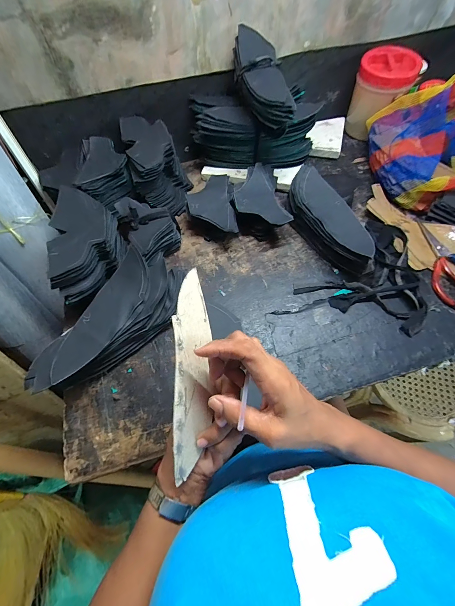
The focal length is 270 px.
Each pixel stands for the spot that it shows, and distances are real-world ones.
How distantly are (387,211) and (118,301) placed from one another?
54.4 cm

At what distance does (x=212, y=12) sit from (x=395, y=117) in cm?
42.9

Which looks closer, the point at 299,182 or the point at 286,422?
the point at 286,422

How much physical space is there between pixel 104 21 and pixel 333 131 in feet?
1.72

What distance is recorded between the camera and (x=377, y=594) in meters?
0.16

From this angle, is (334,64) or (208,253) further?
(334,64)

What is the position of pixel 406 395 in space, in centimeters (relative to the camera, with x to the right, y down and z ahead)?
(46.6, 24.1, 69.4)

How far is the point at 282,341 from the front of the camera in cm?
43.8

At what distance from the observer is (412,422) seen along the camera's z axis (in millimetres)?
655

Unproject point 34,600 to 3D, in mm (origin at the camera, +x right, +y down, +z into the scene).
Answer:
(-404, 622, 557)

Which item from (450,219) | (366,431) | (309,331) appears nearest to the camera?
(366,431)

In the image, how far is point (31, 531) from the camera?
2.107 ft

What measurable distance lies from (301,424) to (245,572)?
0.10 meters

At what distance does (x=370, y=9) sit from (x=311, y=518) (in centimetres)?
87.8

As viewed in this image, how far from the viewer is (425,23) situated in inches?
23.04

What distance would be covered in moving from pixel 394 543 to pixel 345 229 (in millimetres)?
418

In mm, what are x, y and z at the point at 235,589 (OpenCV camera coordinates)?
(5, 185, 172)

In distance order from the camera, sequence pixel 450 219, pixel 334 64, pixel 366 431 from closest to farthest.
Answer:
1. pixel 366 431
2. pixel 450 219
3. pixel 334 64

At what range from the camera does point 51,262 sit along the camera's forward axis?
406mm

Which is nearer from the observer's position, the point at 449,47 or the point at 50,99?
the point at 50,99

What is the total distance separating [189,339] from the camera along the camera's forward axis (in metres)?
0.27

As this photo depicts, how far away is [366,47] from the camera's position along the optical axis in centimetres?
60.1

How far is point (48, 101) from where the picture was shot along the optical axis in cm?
54.7
